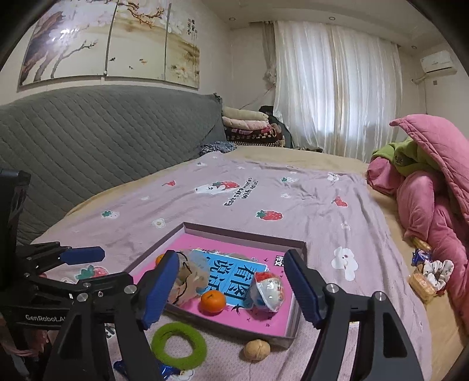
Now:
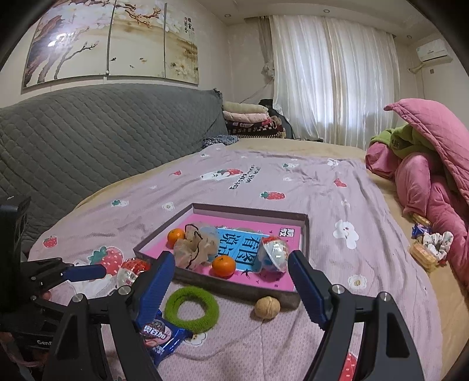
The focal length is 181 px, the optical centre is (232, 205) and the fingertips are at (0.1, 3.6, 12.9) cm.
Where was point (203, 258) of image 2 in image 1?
[191, 294]
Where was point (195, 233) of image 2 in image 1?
[184, 264]
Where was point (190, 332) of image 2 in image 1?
[178, 369]
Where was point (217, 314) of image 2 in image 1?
[205, 353]
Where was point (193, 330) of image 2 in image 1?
[180, 367]
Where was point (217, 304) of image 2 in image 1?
[205, 342]
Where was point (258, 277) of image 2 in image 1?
[249, 314]
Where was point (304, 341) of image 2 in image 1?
out of view
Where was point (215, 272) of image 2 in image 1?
[203, 308]
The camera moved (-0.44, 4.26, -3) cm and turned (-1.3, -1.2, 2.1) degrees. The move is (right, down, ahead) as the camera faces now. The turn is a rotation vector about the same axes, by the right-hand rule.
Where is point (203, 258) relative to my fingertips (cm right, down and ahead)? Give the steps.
In image 1: (191, 294)
Lens distortion: too large to triangulate
Estimated depth ≈ 26.3 cm
Right of the camera ≈ -4.4 cm
Down from the camera ≈ 8.1 cm
Offset = (right, down, depth) - fingertips = (-4.4, 8.1, 26.3) - (0.1, 3.6, 12.9) = (-4.5, 4.5, 13.4) cm
Between the fingers? no
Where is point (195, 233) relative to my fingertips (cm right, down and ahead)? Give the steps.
In image 1: (184, 264)
Lens distortion: too large to triangulate
Estimated depth ≈ 31.0 cm
Right of the camera ≈ -6.5 cm
Down from the camera ≈ 4.9 cm
Offset = (right, down, depth) - fingertips = (-6.5, 4.9, 31.0) - (0.1, 3.6, 12.9) = (-6.6, 1.3, 18.1) cm
Between the fingers? no
